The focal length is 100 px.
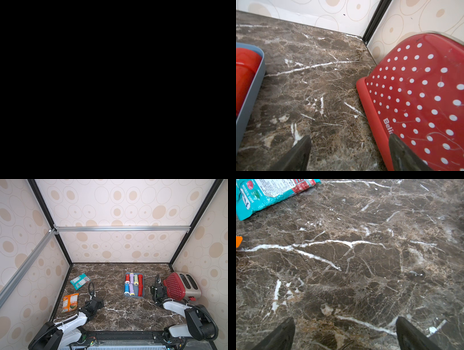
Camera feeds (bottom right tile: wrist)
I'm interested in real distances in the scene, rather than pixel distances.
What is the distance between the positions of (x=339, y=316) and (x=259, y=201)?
0.230 metres

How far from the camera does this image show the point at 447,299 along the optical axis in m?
0.155

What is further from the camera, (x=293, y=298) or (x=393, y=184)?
(x=393, y=184)

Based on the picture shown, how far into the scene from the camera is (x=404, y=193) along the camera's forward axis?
24.1cm

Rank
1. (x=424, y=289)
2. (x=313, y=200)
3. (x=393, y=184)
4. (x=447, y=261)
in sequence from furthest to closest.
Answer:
(x=393, y=184)
(x=313, y=200)
(x=447, y=261)
(x=424, y=289)

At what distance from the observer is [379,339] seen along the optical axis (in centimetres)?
12.7

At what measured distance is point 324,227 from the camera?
0.608 ft

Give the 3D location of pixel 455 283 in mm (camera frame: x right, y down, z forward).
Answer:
(161, 27, 165)

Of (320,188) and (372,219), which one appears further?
(320,188)

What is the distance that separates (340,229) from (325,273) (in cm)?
8.4

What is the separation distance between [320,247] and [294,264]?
48mm

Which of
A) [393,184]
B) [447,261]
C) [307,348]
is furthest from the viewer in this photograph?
[393,184]

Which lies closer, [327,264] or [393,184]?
[327,264]

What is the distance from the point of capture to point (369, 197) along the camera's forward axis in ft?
0.744

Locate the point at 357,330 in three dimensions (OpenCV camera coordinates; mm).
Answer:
(9, 77, 129)

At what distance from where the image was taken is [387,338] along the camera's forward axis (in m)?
0.129

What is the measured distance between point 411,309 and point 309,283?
0.476ft

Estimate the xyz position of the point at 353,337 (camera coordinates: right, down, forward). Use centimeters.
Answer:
(0.4, 8.4, 12.6)

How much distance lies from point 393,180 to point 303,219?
23.3 cm

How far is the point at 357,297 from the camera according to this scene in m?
0.144

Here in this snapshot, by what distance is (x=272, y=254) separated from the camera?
15.7 centimetres

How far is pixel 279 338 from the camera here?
71 mm

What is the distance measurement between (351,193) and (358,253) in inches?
5.57
